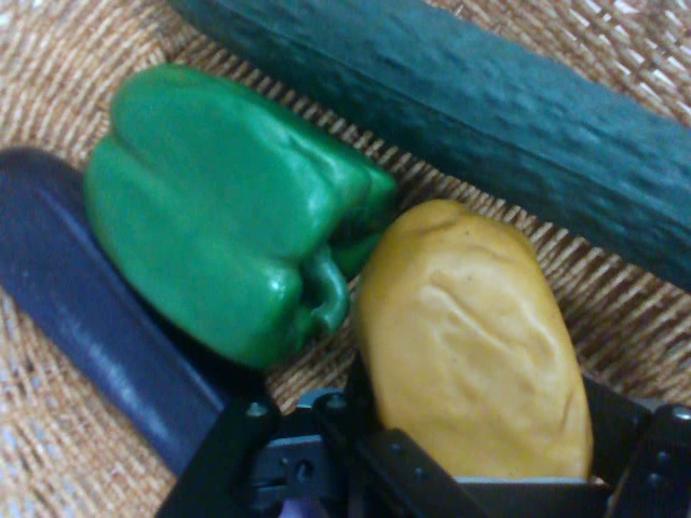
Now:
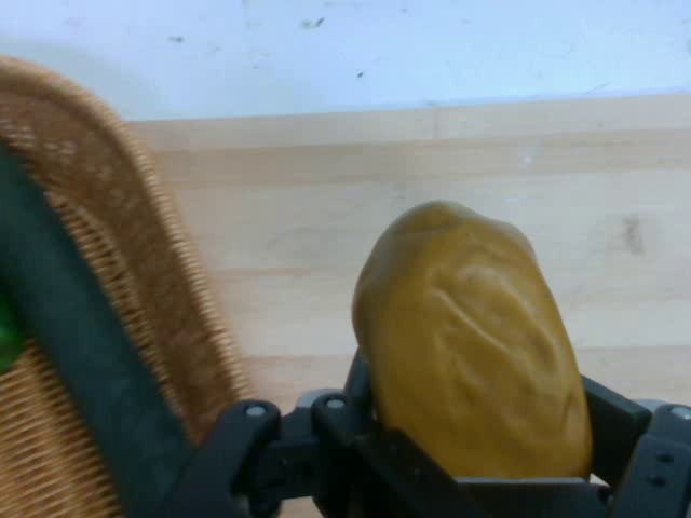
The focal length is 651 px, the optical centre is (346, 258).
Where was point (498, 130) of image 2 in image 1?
out of view
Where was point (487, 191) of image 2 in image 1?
out of view
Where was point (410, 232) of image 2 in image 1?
moved
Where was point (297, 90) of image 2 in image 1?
out of view
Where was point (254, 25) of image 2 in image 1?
out of view
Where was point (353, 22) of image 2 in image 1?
out of view
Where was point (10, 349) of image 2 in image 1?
[388, 206]
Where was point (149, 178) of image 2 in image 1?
out of view
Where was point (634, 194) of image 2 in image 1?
out of view
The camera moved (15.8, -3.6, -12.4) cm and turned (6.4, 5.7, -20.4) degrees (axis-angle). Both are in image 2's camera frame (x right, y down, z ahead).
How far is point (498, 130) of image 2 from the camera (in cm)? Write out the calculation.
Same point in image 1: out of view, so can't triangulate
Estimated depth ~ 37.5 cm
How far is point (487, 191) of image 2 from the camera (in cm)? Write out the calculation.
Same point in image 1: out of view, so can't triangulate
Estimated depth ~ 36.7 cm
